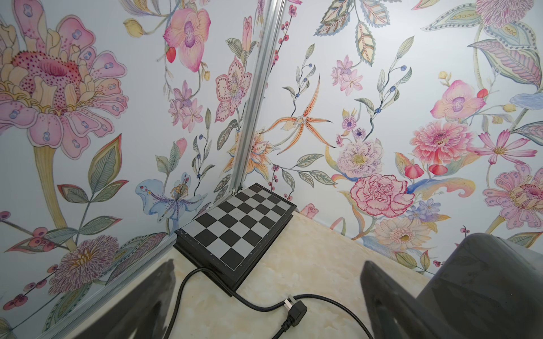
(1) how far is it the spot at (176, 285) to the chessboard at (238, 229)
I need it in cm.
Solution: Approx. 15.1 cm.
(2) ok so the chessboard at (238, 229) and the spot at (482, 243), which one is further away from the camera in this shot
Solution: The chessboard at (238, 229).
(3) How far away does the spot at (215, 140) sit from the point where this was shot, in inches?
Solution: Approx. 19.7 in.
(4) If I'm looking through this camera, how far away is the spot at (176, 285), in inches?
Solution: Approx. 13.1 in.
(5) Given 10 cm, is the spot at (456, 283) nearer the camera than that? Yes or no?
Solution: No.
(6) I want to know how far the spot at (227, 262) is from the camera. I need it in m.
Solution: Approx. 0.354 m.
